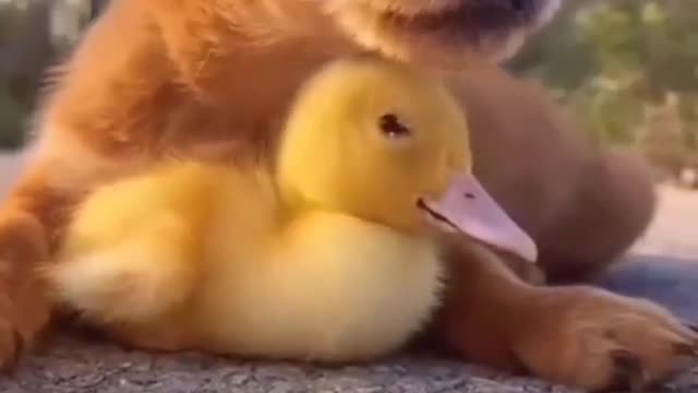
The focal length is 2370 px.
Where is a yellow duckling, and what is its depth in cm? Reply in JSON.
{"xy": [291, 229], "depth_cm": 42.0}
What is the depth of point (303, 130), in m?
0.42
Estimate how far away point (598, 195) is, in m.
0.53
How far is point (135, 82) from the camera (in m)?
0.46
